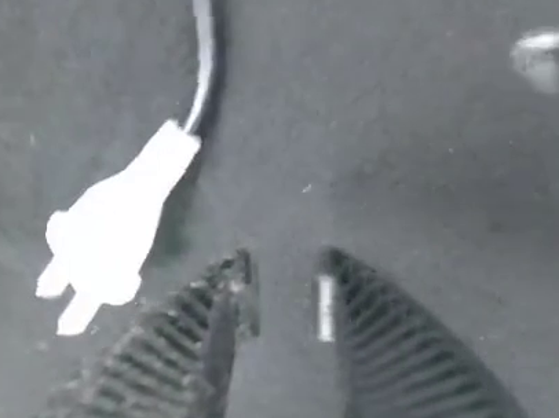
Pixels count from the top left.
Out of the white plug at pixel (112, 231) and the spot at (490, 94), closest to the camera is the spot at (490, 94).
In camera coordinates, the spot at (434, 37) has a depth of 119 mm.
The spot at (79, 135) appears at a camera distance of 136 mm.
Relative to the camera, the spot at (201, 68) sits at a depth of 126 mm.
From the viewpoint of this photo, the spot at (230, 92) is 128 mm away.
Along the camera's viewing axis, the spot at (300, 198) is 139 mm out.
The actual distance between the white plug at pixel (112, 231) and the spot at (201, 68) is close to 47 mm.
Relative to the camera, the spot at (127, 7) sits at a depth of 121 mm.
